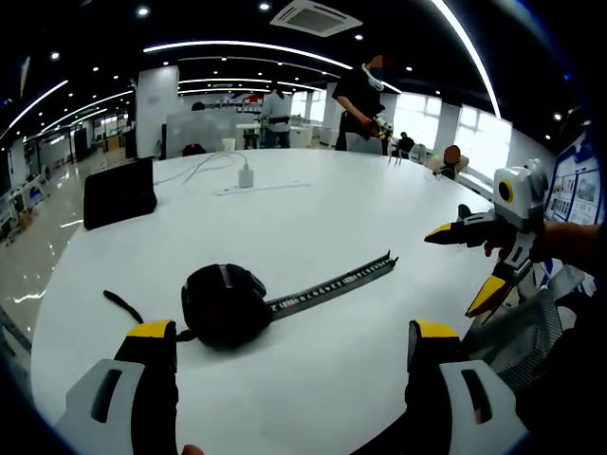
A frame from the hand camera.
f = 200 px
Tell me the distance from the viewpoint to pixel (178, 119). Answer in millimetres.
888 mm.
How much is the distance from the case at (223, 303) to pixel (321, 290) (millimetres)?
148 mm.
How far is pixel (311, 260) from where the picture was taken (millimetres)?
335 mm.
how far away is the case at (223, 303) from the camera in this shot
Answer in millimetres.
158 mm.
In terms of distance from the camera, does pixel (257, 212) exceed pixel (321, 290)?
Yes.
Which is the more faraway one, pixel (154, 116) or pixel (382, 255)?
Pixel (154, 116).
Would you say pixel (414, 154) lies more than 3000 mm from where the camera is?
Yes.
